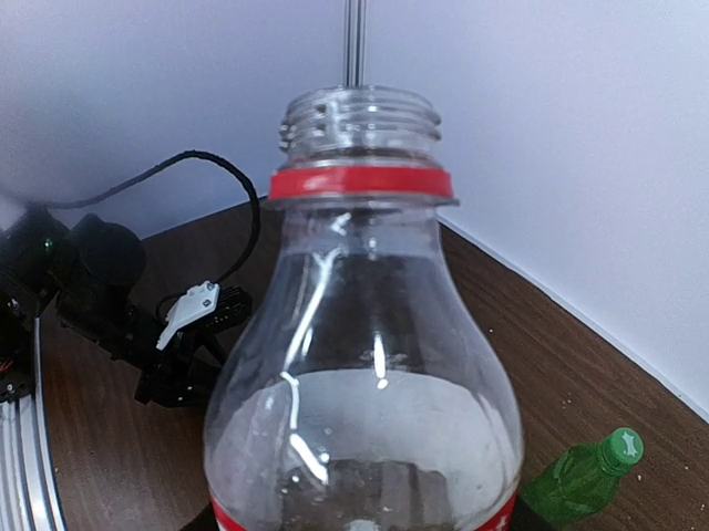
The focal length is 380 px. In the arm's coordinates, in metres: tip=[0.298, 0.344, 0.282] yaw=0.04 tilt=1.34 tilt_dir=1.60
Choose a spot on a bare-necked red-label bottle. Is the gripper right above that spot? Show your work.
Bare-necked red-label bottle: at (365, 365)
Going straight down, the gripper lands at: (365, 464)
Offset right in the picture ≈ -0.002 m
Offset up in the picture ≈ -0.001 m
Picture right, in the arm's axes = (cos(yaw), sin(yaw)) = (cos(0.04), sin(0.04)) = (0.999, 0.040)
Picture up, in the arm's axes = (-sin(yaw), cos(yaw)) = (-0.040, 0.999)
Move = offset right * picture right + offset up * picture up = -0.002 * (0.999, 0.040) + (-0.001) * (-0.040, 0.999) = (-0.002, -0.001) m
Goal = tip + move = (0.298, 0.344) + (-0.002, -0.001) = (0.296, 0.343) m
Length of the move = sqrt((-0.002)^2 + (-0.001)^2) = 0.002 m
Lined up (within 0.02 m)? 0.002 < 0.02, so yes
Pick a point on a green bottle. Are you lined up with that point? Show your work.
Green bottle: at (576, 482)
Going straight down, the gripper lands at: (365, 464)
Offset right in the picture ≈ 0.163 m
Offset up in the picture ≈ 0.031 m (measured in the arm's xy plane; from this camera angle, the point appears below the landing spot)
Picture right, in the arm's axes = (cos(yaw), sin(yaw)) = (cos(0.04), sin(0.04)) = (0.999, 0.040)
Picture up, in the arm's axes = (-sin(yaw), cos(yaw)) = (-0.040, 0.999)
Move = offset right * picture right + offset up * picture up = 0.163 * (0.999, 0.040) + 0.031 * (-0.040, 0.999) = (0.162, 0.037) m
Goal = tip + move = (0.298, 0.344) + (0.162, 0.037) = (0.460, 0.381) m
Length of the move = sqrt(0.162^2 + 0.037^2) = 0.166 m
Lined up (within 0.02 m)? 0.166 >= 0.02, so no
